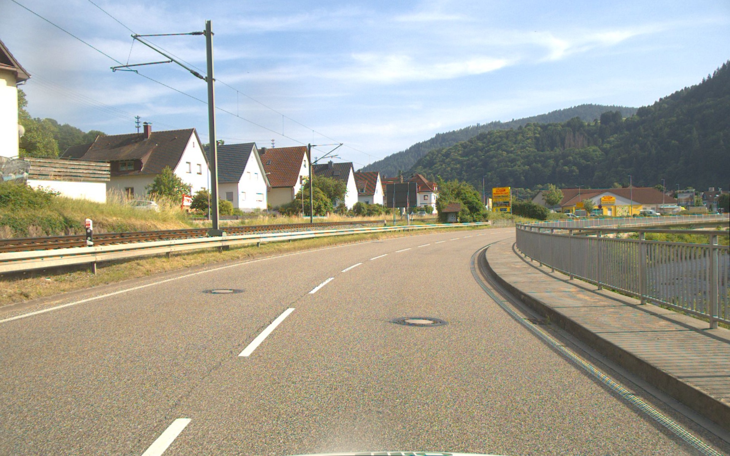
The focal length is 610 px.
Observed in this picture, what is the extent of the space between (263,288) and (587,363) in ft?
26.7

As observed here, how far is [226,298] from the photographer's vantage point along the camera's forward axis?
1150cm

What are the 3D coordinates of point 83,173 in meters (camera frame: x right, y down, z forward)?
(-17.12, -2.87, 36.55)

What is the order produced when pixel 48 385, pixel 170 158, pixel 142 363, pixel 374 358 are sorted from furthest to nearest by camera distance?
pixel 170 158 > pixel 374 358 > pixel 142 363 > pixel 48 385

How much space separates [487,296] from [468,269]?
288 inches

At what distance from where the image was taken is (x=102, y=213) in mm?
27272

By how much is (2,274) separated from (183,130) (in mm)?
62912

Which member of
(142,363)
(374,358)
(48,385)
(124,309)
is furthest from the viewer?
(124,309)

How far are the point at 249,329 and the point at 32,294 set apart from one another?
4581mm

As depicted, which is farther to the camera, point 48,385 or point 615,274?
point 615,274

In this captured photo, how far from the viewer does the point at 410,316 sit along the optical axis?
9.90 metres

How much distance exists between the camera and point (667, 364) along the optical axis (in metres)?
6.09

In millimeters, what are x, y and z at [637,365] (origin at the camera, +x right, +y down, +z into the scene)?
(2865, 1447, 6598)

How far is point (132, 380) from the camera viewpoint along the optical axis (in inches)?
224

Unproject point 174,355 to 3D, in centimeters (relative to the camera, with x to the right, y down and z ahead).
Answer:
(-210, 134, 657)

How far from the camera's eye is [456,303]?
1178cm

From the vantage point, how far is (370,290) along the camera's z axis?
13655 mm

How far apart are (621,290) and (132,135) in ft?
231

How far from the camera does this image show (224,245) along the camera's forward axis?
2275cm

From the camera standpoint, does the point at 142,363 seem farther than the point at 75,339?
No

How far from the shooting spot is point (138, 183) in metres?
68.0

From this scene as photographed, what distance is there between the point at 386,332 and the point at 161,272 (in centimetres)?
898

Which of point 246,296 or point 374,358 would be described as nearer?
point 374,358
